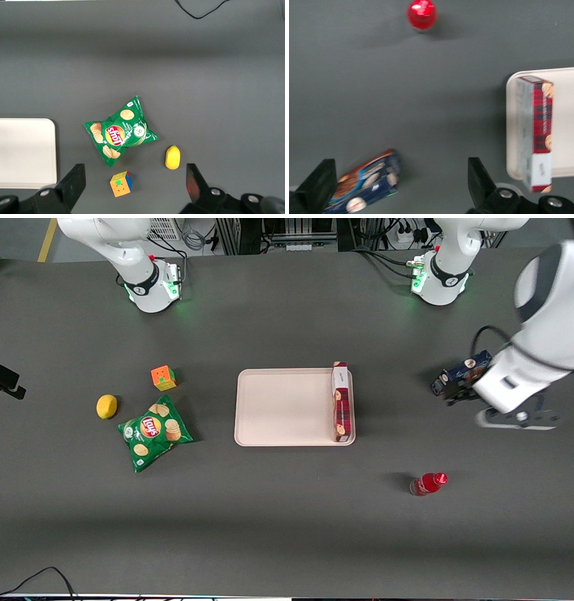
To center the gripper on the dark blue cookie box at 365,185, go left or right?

left

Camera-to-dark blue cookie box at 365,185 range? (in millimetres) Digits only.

473

